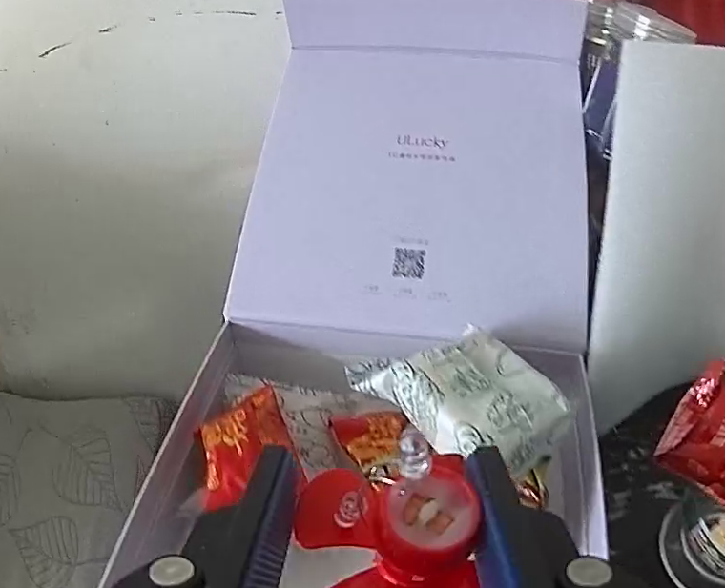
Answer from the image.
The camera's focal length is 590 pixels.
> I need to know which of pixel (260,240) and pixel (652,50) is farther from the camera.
pixel (260,240)
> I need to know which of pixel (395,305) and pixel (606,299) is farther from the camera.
pixel (395,305)
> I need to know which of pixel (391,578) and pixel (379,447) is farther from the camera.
pixel (379,447)
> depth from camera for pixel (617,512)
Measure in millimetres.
309
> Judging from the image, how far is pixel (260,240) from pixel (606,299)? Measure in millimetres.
217
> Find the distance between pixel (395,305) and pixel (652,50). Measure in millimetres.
206
